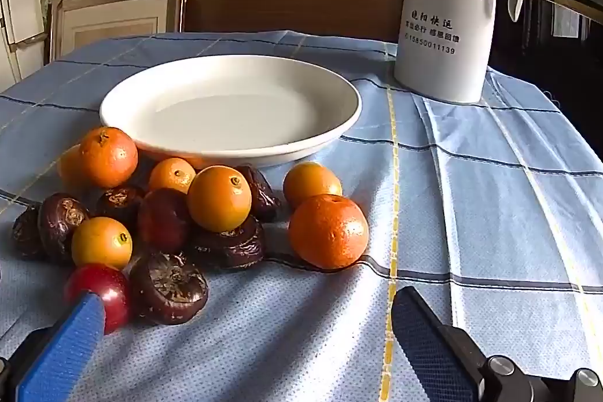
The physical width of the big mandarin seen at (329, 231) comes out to 4.6 centimetres.
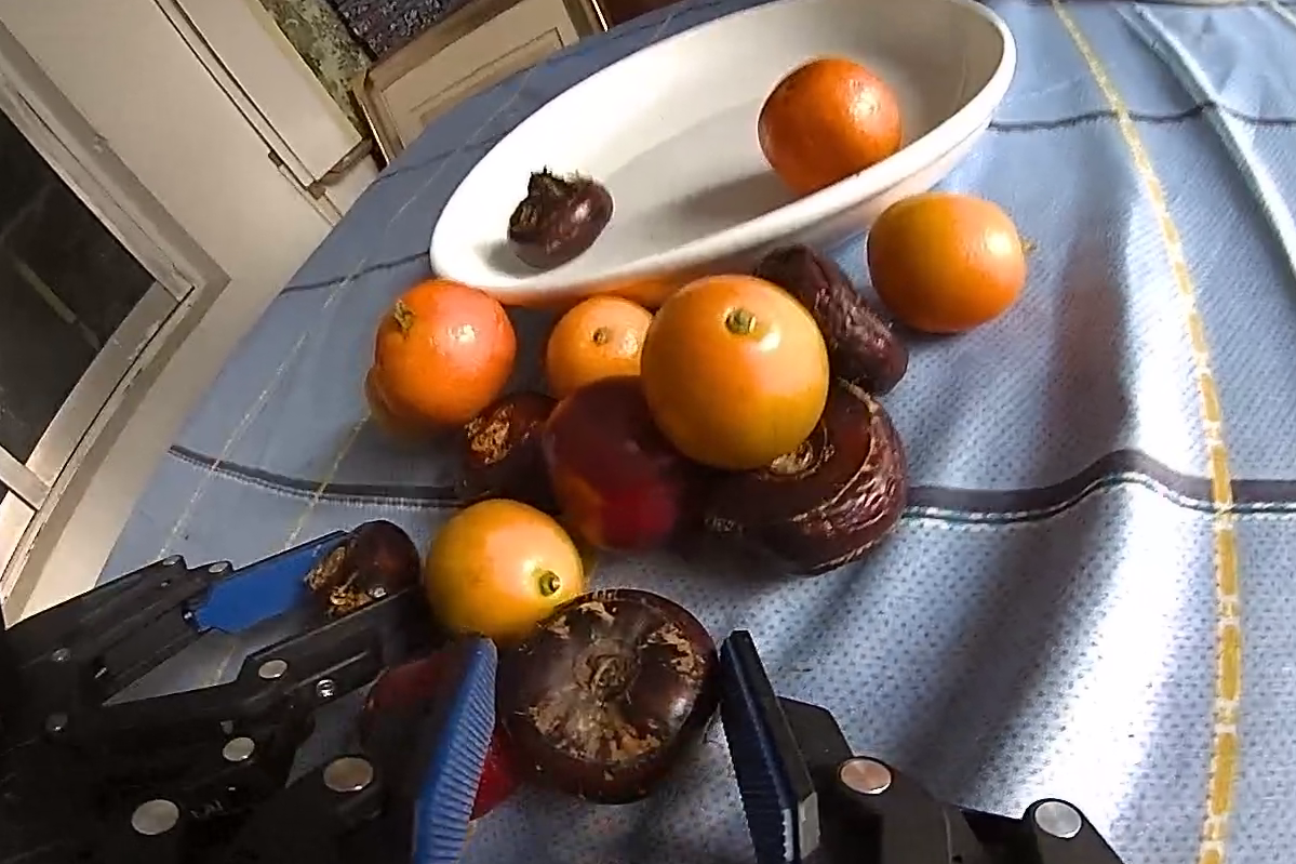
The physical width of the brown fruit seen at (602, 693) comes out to 4.3 centimetres.
